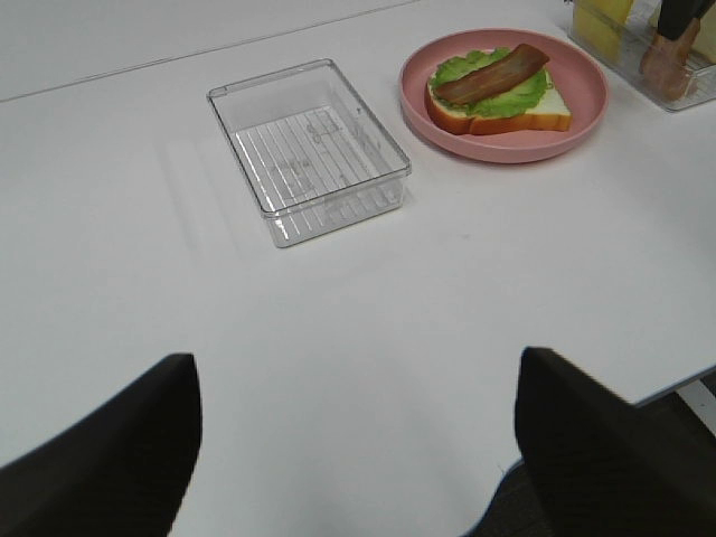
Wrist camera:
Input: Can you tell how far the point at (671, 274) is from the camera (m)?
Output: 0.443
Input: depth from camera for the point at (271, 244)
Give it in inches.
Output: 18.8
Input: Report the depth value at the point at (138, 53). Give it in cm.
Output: 68.6
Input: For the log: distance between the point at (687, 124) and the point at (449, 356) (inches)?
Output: 14.7
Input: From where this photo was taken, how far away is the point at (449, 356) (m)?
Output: 0.401
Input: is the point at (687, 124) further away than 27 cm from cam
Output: yes
